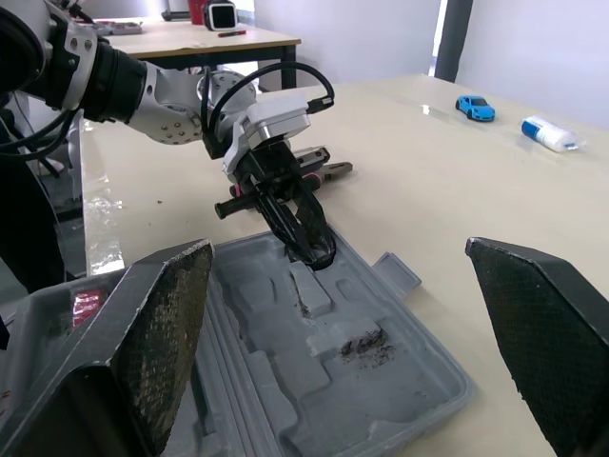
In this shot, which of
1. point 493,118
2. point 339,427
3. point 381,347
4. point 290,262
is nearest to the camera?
point 339,427

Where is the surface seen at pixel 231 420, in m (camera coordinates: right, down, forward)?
(-0.038, 0.101, 0.199)

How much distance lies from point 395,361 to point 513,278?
165 millimetres

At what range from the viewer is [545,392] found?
71mm

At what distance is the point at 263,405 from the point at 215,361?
0.043 metres

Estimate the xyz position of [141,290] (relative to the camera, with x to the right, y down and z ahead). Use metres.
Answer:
(-0.029, 0.011, 0.066)

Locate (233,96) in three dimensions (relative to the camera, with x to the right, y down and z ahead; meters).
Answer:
(-0.061, -0.118, 0.326)

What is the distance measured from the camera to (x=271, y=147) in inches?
12.18

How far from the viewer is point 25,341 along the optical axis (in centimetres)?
24.6

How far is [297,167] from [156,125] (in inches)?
5.33

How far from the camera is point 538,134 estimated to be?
21.61 inches

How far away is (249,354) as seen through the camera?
23.3 centimetres

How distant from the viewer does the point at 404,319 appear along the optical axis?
0.252m

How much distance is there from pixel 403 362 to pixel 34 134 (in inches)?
13.72

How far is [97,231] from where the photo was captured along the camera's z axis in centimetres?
37.3

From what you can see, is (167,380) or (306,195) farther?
(306,195)

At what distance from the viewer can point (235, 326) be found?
9.97 inches

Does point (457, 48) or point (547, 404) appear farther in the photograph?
point (457, 48)

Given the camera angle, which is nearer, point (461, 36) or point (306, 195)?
point (306, 195)

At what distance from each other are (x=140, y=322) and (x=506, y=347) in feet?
0.255

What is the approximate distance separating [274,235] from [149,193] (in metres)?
0.197

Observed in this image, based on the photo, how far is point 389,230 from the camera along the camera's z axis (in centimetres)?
35.8

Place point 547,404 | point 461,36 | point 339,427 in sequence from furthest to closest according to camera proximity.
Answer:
point 461,36 > point 339,427 > point 547,404
